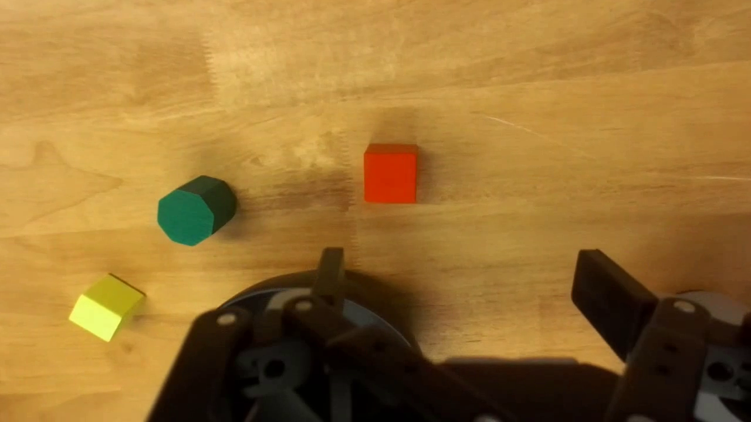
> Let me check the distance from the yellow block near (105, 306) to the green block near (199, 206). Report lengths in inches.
5.0 in.
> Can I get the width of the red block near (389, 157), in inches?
1.2 in.
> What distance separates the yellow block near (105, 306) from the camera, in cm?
32.2 cm.
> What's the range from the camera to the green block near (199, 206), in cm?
27.5 cm.
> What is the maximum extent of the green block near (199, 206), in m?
0.051 m.
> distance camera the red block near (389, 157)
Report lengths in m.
0.261 m.
